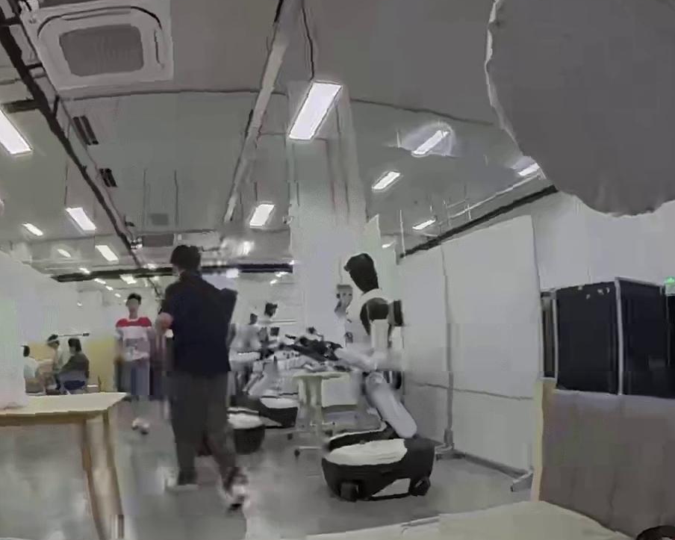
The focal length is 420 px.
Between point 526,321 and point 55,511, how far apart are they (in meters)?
3.39

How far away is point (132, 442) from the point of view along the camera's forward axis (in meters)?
4.06

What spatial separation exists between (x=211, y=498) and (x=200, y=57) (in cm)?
564.4

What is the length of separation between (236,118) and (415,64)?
3071mm

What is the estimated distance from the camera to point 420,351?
4007mm

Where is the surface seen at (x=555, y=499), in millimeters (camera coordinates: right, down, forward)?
(710, 632, 1087)

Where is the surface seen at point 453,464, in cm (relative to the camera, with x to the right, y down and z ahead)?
(99.1, 146.8, 310.6)

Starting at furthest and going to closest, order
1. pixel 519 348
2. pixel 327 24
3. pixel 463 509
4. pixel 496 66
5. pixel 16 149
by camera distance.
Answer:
pixel 327 24, pixel 16 149, pixel 519 348, pixel 463 509, pixel 496 66

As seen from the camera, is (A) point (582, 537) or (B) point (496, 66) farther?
(B) point (496, 66)

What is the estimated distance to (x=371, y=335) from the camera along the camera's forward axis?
2.57 m

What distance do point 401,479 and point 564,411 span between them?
1554 millimetres

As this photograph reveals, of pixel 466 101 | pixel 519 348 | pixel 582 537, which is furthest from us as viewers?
pixel 466 101

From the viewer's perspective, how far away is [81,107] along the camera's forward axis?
585.6 centimetres

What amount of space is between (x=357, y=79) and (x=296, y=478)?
5.93m

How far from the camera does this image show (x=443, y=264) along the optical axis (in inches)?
145.90

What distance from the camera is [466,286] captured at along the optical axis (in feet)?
11.19

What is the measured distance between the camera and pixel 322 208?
6.55 m

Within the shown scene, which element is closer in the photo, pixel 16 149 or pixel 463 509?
pixel 463 509

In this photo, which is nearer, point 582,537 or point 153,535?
point 582,537

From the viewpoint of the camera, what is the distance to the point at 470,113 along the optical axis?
7568 millimetres

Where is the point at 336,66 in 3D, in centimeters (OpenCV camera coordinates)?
(12.9, -310.8, 619.2)

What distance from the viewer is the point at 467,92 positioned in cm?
690.2

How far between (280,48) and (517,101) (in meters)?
3.75
